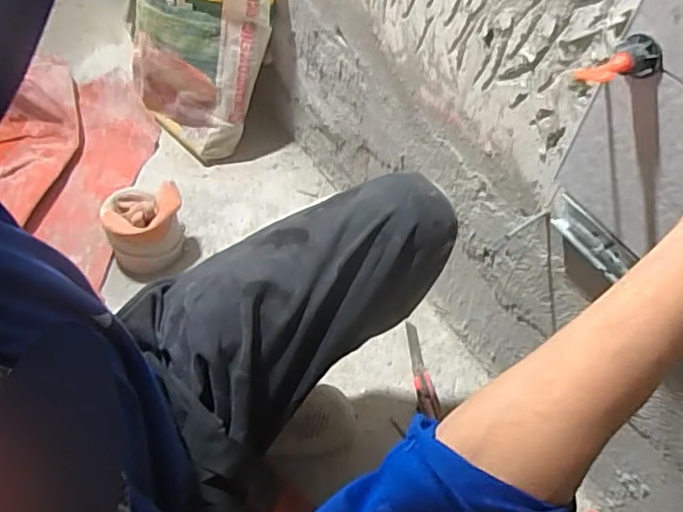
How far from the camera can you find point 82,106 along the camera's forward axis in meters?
1.19

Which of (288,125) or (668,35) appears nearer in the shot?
(668,35)

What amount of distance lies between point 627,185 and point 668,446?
28.7 centimetres

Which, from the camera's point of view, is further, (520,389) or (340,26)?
(340,26)

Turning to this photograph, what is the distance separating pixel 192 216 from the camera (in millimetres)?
1036

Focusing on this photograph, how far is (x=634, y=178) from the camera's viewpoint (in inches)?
18.80

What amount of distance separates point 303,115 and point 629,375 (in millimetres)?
882

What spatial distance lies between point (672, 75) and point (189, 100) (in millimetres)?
856

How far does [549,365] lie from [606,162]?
25.9 centimetres

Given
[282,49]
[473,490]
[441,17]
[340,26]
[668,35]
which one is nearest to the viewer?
[473,490]

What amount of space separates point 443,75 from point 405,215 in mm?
233

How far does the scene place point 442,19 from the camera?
64.1 cm

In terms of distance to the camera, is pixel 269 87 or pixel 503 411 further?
pixel 269 87

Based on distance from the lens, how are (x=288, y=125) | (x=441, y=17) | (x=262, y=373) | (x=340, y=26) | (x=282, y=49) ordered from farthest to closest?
1. (x=288, y=125)
2. (x=282, y=49)
3. (x=340, y=26)
4. (x=441, y=17)
5. (x=262, y=373)

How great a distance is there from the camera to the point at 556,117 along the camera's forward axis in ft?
1.83

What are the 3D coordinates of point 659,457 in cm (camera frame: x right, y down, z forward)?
(33.3, 21.1, 60.6)

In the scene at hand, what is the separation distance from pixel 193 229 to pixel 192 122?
227mm

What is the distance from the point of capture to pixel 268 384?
0.54 meters

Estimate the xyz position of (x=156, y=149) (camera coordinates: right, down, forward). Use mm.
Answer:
(-367, -211, 1147)

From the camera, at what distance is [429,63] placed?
0.69m

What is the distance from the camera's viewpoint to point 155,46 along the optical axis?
40.65 inches

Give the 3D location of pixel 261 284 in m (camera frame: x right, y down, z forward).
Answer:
(-0.074, 0.027, 0.538)

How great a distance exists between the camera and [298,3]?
0.91 m
